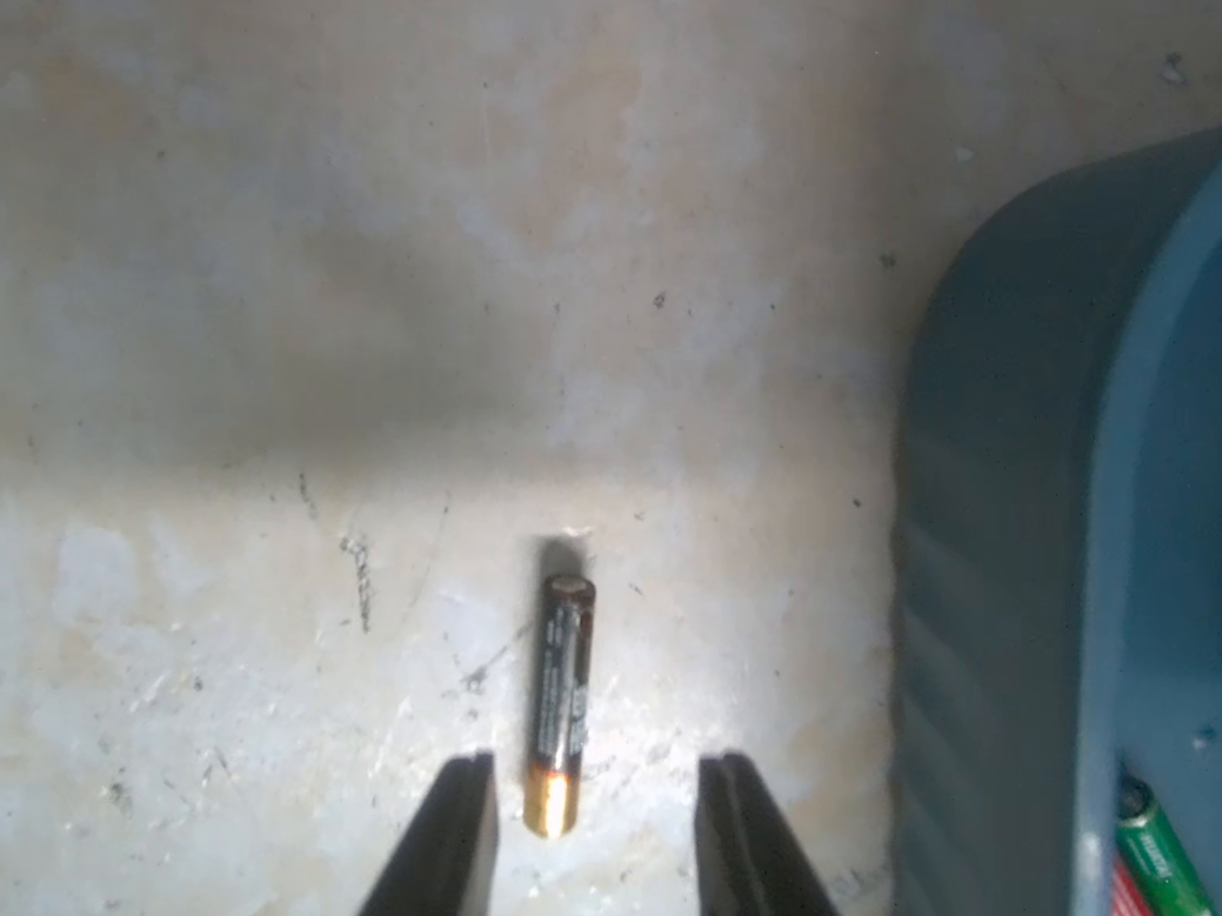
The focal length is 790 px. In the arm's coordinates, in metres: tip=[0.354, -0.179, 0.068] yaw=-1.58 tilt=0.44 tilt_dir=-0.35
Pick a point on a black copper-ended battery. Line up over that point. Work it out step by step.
Black copper-ended battery: at (569, 595)
Spot straight below the gripper: (579, 636)
Gap right in the picture ≈ -0.002 m
Gap up in the picture ≈ 0.007 m
Picture right, in the arm's axes = (cos(yaw), sin(yaw)) = (cos(-1.58), sin(-1.58)) = (-0.009, -1.000)
Picture up, in the arm's axes = (-sin(yaw), cos(yaw)) = (1.000, -0.009)
Move = gap right × picture right + gap up × picture up = -0.002 × (-0.009, -1.000) + 0.007 × (1.000, -0.009) = (0.007, 0.002) m
Goal = tip + move = (0.354, -0.179) + (0.007, 0.002) = (0.361, -0.177) m
Length of the move = √(0.007² + 0.002²) = 0.007 m
Lined up before moving (within 0.02 m)? 0.007 < 0.02, so yes
